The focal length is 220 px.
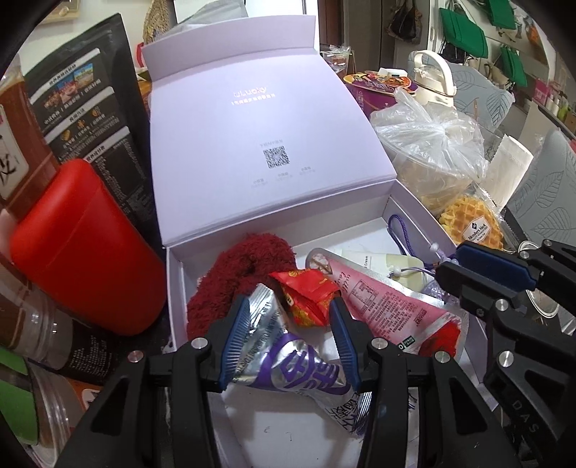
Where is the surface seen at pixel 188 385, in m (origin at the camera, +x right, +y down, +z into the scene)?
(-0.031, 0.045, 0.054)

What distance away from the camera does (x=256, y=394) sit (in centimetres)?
14.0

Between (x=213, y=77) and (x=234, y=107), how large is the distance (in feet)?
0.212

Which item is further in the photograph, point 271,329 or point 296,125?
point 296,125

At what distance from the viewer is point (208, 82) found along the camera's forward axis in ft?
0.615

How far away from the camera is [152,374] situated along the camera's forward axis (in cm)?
6.1

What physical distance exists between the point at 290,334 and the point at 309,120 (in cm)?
18.4

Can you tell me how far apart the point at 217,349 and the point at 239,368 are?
4.0 centimetres

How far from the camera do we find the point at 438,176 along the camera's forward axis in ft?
0.545

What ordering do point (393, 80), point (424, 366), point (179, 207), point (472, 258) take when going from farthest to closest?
point (393, 80) > point (179, 207) > point (472, 258) > point (424, 366)

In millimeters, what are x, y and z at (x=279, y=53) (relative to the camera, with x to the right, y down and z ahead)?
(-9, -244, 205)

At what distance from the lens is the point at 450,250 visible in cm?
14.9

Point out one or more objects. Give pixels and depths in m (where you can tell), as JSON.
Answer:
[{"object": "black bag", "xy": [94, 108]}, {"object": "red canister", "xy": [83, 248]}, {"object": "red snack packet", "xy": [310, 292], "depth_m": 0.138}, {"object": "dark red fluffy cloth", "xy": [234, 277], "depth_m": 0.151}, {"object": "open lavender box", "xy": [173, 288], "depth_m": 0.144}, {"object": "pink pouch", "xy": [389, 306], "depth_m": 0.147}]

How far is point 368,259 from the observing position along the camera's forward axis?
195 mm

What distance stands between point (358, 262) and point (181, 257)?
0.155 metres

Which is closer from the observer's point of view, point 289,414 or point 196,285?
point 289,414

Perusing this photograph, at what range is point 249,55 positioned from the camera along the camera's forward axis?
0.658 ft

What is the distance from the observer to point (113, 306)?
0.431 feet
